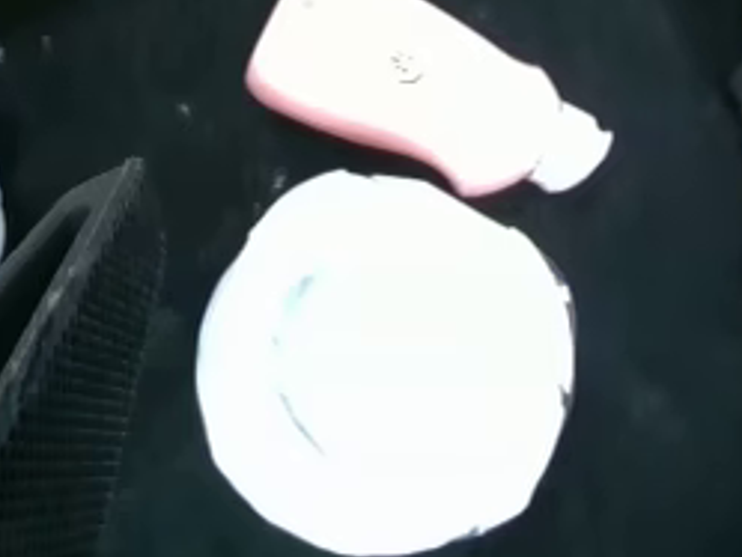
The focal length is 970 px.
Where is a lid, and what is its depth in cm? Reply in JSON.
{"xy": [385, 364], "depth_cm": 25.3}
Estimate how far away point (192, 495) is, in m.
0.254
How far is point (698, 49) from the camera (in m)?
0.372
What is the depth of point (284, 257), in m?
0.248
